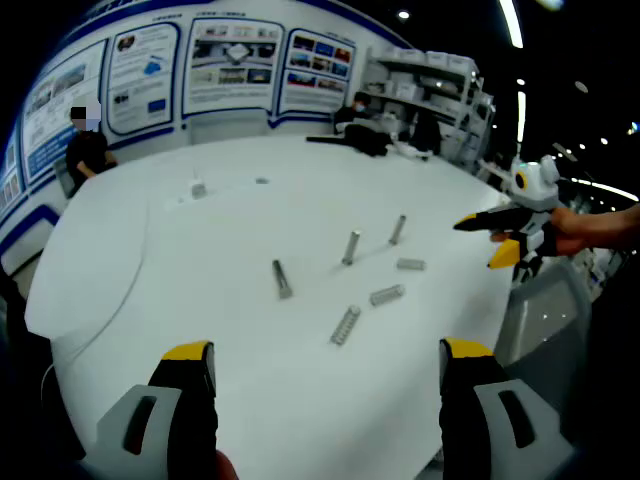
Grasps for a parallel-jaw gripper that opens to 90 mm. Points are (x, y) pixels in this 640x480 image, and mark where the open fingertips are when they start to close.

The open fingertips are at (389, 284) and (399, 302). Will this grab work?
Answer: Yes

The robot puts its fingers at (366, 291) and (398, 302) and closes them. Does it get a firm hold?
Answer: No

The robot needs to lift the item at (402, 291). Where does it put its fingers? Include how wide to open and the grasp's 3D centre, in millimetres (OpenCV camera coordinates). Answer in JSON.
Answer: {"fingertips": [[380, 287], [395, 303]], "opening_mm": 33, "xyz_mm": [88, 70, 279]}

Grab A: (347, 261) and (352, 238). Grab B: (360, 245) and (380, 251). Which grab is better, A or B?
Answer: A

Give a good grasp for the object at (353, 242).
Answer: [[340, 246], [361, 251]]

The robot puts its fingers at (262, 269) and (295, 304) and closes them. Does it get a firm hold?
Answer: Yes

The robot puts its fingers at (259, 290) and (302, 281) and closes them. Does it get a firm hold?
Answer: Yes

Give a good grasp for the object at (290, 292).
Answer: [[266, 295], [290, 277]]

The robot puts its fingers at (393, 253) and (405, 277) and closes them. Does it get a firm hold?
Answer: Yes

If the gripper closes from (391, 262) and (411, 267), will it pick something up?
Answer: No

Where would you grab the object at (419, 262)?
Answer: [[407, 255], [411, 276]]

